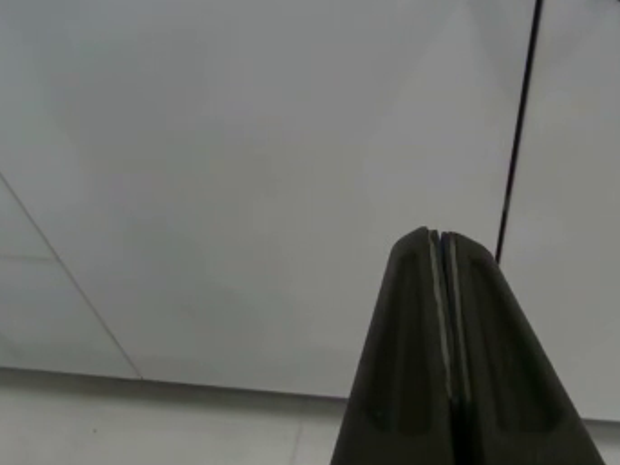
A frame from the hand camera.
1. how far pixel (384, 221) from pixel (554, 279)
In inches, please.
A string stretched from pixel (384, 221) to pixel (554, 279) would measure 6.3 inches.
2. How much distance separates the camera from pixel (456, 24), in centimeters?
The depth of pixel (456, 24) is 34.0 centimeters.
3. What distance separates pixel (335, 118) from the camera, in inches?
Pixel (335, 118) appears at a camera distance of 15.9 inches.
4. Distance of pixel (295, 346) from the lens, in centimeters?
In this image, the depth of pixel (295, 346) is roughly 62.9 centimeters.
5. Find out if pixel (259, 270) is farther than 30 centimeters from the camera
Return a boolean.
True
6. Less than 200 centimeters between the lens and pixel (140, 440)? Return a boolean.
True
